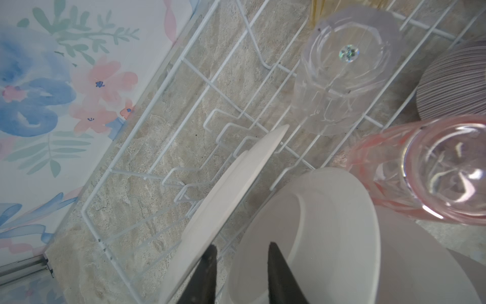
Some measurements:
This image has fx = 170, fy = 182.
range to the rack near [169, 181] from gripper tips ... 243 mm
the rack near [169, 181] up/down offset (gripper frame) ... down: 86 mm
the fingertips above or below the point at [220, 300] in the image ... above
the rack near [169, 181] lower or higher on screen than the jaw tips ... higher
